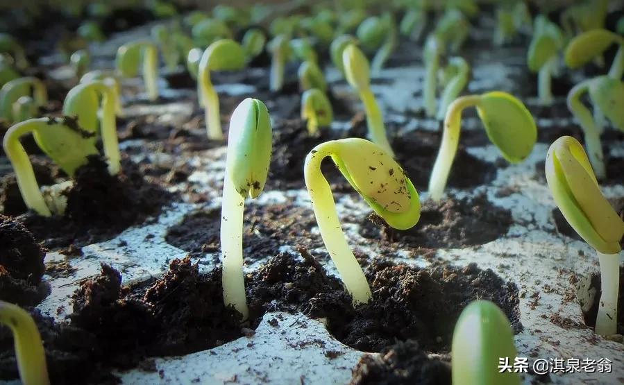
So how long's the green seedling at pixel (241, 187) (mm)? 43
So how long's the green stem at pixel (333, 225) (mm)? 37
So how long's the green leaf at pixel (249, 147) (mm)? 21
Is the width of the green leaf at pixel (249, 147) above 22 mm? no
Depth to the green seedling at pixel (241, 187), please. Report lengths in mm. 181
